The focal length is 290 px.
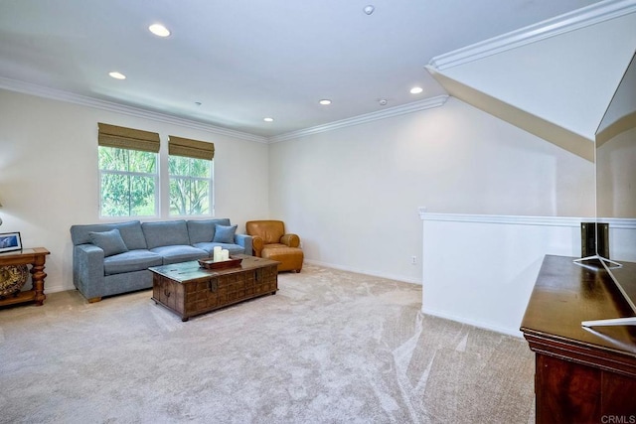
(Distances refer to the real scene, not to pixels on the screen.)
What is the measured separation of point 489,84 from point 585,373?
2789 mm

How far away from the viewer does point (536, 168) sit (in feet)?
11.2

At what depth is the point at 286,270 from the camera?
16.1 feet

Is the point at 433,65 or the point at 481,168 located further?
the point at 481,168

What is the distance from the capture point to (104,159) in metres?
4.40

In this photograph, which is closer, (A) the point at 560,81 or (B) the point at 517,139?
(A) the point at 560,81

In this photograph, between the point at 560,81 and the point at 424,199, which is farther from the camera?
the point at 424,199

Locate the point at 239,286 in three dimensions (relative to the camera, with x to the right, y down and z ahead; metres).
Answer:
(-0.91, 0.87, 3.41)

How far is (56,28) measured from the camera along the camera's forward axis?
97.7 inches

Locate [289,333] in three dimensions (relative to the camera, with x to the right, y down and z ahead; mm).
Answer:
(-257, 1101, 2664)

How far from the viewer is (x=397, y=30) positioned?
8.18ft

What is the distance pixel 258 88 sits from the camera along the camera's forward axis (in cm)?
377

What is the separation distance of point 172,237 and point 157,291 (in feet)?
5.05

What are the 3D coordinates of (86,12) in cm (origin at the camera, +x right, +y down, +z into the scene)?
(-179, -155, 227)

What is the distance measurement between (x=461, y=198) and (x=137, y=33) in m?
4.02

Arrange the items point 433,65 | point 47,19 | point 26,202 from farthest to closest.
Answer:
point 26,202 → point 433,65 → point 47,19

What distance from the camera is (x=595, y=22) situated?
2244 millimetres

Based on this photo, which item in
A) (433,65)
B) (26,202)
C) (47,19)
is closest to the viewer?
(47,19)

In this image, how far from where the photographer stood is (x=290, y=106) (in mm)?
4449

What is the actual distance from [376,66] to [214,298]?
9.97 feet

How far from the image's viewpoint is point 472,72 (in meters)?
2.91

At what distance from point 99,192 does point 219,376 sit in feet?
12.3

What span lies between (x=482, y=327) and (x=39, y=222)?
5.36 metres
